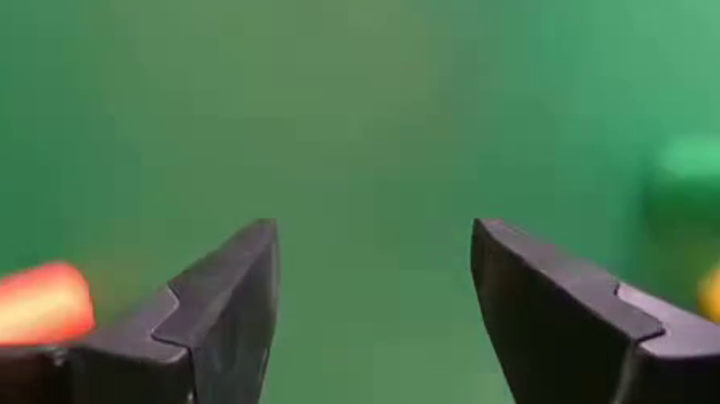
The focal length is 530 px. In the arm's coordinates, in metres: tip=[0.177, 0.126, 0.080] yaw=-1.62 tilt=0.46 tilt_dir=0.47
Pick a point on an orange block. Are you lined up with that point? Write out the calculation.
Orange block: at (25, 309)
Where the gripper would land: (419, 206)
Error right in the picture: about -0.139 m
Error up in the picture: about -0.038 m
Picture right, in the arm's axes = (cos(yaw), sin(yaw)) = (cos(-1.62), sin(-1.62)) = (-0.049, -0.999)
Picture up, in the arm's axes = (-sin(yaw), cos(yaw)) = (0.999, -0.049)
Move = error right * picture right + error up * picture up = -0.139 * (-0.049, -0.999) + (-0.038) * (0.999, -0.049) = (-0.031, 0.141) m
Goal = tip + move = (0.177, 0.126) + (-0.031, 0.141) = (0.146, 0.267) m
Distance to move = sqrt((-0.031)^2 + 0.141^2) = 0.144 m
Lined up (within 0.02 m)? 0.144 >= 0.02, so no
